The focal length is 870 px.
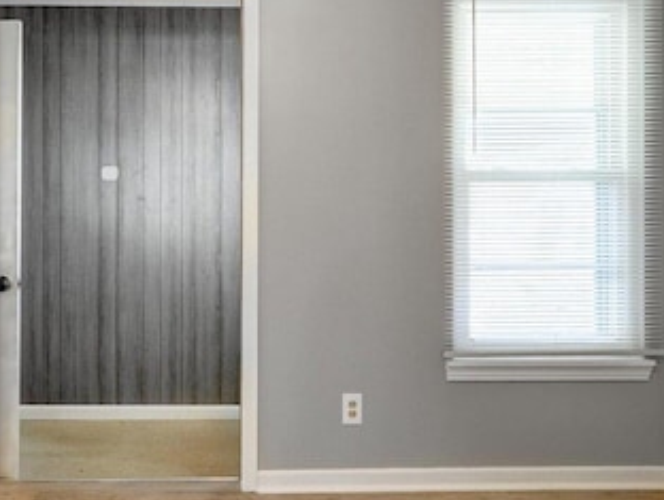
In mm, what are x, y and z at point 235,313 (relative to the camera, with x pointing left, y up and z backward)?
(571, -369, -5063)

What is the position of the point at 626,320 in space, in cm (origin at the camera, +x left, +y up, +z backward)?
(-119, -28, -381)

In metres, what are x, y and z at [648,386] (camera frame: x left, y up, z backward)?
(-1.28, -0.55, -3.86)

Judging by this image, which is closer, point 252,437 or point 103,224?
point 252,437

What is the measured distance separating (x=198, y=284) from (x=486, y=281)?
1907mm

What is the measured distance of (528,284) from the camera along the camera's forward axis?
3.73m

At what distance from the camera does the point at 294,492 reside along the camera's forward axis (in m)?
3.61

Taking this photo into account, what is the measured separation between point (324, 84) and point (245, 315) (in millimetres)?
1004

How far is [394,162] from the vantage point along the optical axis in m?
3.63

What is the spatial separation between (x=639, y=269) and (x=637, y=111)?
65cm

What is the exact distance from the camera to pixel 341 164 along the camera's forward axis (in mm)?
3592

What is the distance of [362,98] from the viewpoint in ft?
11.8

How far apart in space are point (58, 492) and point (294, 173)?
5.31 ft

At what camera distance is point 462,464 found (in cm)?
376

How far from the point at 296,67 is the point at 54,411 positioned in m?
2.62

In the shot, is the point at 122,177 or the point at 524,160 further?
the point at 122,177

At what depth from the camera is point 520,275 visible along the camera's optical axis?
3723 mm

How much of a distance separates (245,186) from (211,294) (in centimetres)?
162

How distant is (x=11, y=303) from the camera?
362 cm

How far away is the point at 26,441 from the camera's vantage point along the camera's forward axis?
4.50 m
